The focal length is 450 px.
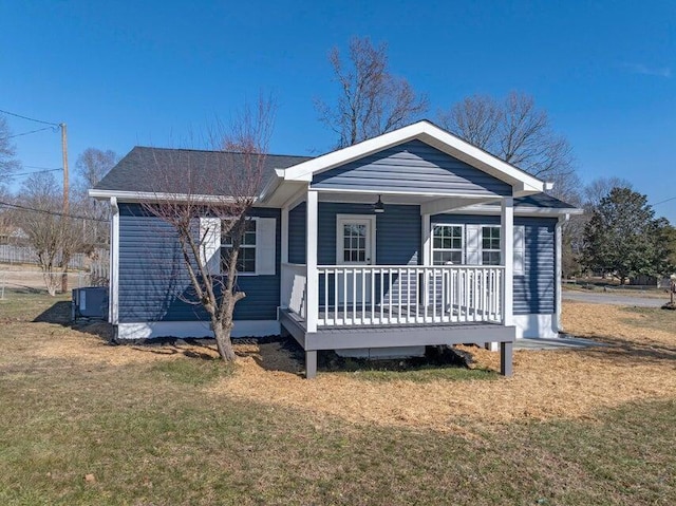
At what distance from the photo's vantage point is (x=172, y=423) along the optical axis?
4.63 meters

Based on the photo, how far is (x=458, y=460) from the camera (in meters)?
3.86

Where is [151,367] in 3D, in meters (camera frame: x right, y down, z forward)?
(-2.94, 1.80, 7.11)

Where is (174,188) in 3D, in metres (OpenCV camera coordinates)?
(-3.17, -1.25, 8.77)

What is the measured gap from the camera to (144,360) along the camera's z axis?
757 cm

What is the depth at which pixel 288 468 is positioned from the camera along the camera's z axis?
3643mm

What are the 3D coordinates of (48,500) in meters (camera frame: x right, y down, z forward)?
(-1.98, 1.69, 3.08)

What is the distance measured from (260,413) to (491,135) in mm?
26078

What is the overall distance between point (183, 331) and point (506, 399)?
250 inches

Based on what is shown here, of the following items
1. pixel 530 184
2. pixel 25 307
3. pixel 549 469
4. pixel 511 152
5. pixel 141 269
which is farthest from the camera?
pixel 511 152

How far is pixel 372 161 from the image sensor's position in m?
6.97

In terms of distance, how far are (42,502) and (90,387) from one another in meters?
3.14

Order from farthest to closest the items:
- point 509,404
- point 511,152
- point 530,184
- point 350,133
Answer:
point 511,152, point 350,133, point 530,184, point 509,404

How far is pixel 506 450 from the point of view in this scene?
4094mm

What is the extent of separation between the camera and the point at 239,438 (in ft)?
14.0

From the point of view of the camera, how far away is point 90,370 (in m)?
6.86

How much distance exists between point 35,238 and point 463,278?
2030 centimetres

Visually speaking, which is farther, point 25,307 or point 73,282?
point 73,282

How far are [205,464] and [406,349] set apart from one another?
5429mm

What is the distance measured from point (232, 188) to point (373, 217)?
303 cm

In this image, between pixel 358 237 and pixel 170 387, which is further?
pixel 358 237

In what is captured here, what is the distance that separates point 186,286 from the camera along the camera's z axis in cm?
920

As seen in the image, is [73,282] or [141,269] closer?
[141,269]
